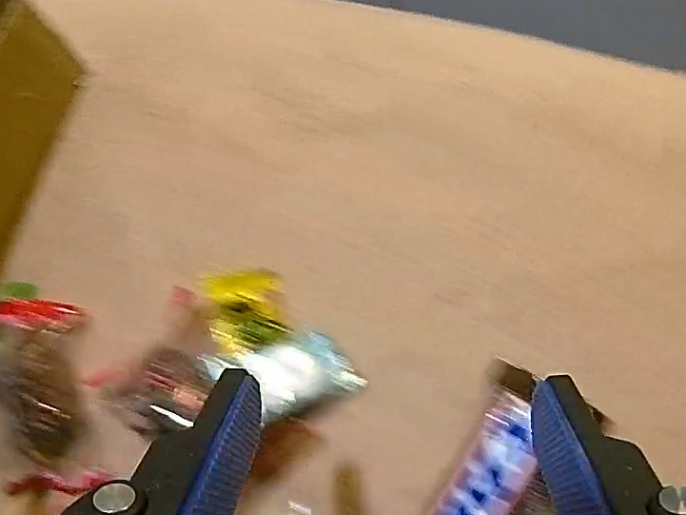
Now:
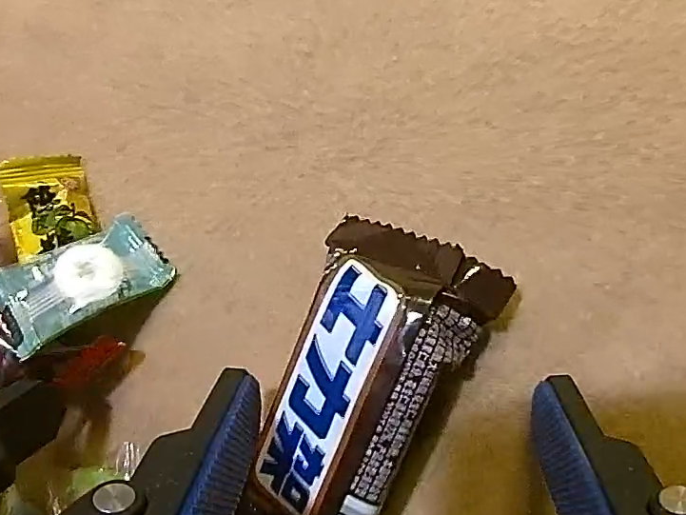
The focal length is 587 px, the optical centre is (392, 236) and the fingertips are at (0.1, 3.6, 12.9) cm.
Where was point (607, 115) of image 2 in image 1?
[674, 308]
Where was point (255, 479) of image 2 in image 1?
out of view
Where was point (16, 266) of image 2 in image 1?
[213, 358]
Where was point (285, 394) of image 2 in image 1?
[453, 478]
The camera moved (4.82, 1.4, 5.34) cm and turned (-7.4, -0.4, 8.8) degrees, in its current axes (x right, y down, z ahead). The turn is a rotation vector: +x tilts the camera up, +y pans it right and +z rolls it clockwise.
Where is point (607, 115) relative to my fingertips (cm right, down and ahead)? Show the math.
In image 1: (674, 308)
Lens distortion: too large to triangulate
Estimated depth ≈ 12.4 cm
Right of the camera ≈ 4.8 cm
Down from the camera ≈ -2.7 cm
Offset = (right, down, depth) - fingertips = (4.8, -2.7, 12.4) - (0.1, 3.6, 12.9) = (4.7, -6.3, -0.5) cm
Would the fingertips close on that exact spot? no
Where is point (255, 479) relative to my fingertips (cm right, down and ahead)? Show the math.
In image 1: out of view, so can't triangulate
Estimated depth ≈ 11.0 cm
Right of the camera ≈ -2.8 cm
Down from the camera ≈ 5.0 cm
Offset = (right, down, depth) - fingertips = (-2.8, 5.0, 11.0) - (0.1, 3.6, 12.9) = (-2.9, 1.4, -1.9) cm
Would the fingertips close on that exact spot? maybe
